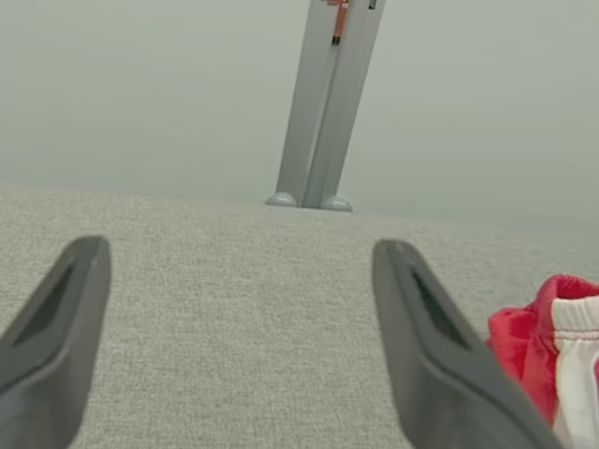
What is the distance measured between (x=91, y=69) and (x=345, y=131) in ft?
0.98

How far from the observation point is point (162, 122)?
0.74 m

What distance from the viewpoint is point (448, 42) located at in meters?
0.75

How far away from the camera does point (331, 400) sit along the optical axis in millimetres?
296

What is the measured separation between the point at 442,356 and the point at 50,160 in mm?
726

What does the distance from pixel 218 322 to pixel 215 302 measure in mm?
19

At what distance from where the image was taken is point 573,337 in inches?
10.84

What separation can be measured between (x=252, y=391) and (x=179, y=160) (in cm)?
50.9

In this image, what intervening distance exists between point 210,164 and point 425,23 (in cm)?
28.5

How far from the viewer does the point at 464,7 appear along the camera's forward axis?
73.8 cm

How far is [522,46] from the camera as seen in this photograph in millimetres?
772

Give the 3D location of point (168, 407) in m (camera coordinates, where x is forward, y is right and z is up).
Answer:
(0.273, -0.055, -0.077)

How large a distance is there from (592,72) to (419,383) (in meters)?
0.81

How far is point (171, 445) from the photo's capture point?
0.26 m

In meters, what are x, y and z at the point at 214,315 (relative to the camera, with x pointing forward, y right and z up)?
(0.335, -0.043, -0.047)

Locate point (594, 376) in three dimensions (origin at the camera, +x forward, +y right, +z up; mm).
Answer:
(266, 113, -59)

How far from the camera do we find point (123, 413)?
0.871ft

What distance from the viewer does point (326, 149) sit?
0.79m
